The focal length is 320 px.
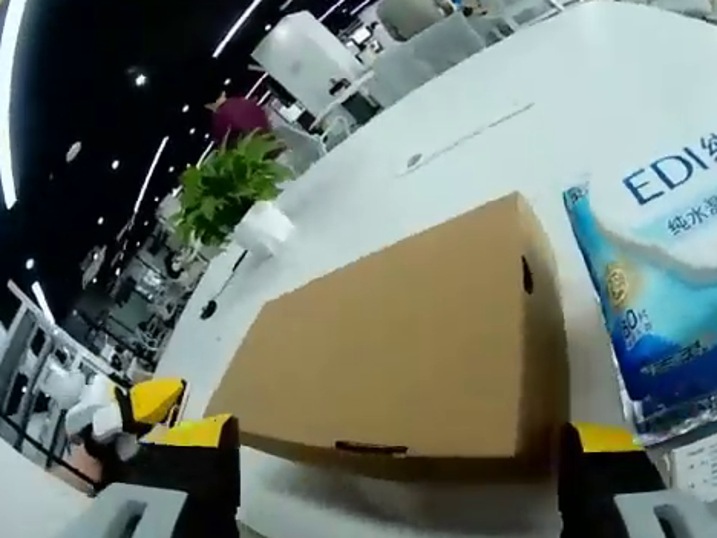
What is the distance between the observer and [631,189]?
3.44 inches

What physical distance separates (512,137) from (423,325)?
1.196 feet

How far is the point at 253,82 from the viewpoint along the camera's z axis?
517.5 cm

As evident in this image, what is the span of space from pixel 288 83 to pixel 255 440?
5899mm

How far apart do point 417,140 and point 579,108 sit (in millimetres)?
366

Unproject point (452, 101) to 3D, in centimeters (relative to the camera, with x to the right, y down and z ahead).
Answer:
(20.9, -38.9, 65.5)

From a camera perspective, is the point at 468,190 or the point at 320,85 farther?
the point at 320,85

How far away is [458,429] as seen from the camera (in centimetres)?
10.9

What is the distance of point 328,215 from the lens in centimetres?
72.2

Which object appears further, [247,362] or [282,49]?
[282,49]

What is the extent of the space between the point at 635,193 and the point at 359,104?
4.476 m

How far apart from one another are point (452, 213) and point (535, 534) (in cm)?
34.7

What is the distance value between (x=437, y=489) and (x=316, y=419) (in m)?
0.108

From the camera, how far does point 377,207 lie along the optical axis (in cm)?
55.5

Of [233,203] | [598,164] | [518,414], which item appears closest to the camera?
[518,414]

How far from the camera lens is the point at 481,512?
6.09 inches

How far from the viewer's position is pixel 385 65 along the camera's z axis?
114.5cm

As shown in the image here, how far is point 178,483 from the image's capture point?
0.061 meters

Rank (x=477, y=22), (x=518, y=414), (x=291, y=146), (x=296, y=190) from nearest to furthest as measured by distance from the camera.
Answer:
1. (x=518, y=414)
2. (x=296, y=190)
3. (x=477, y=22)
4. (x=291, y=146)

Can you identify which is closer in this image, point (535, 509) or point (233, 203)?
point (535, 509)

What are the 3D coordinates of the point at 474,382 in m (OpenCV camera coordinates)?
(0.046, 0.046, 0.119)

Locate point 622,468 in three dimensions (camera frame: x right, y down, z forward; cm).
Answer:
(7.1, 5.4, 5.3)

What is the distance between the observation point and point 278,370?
242 mm
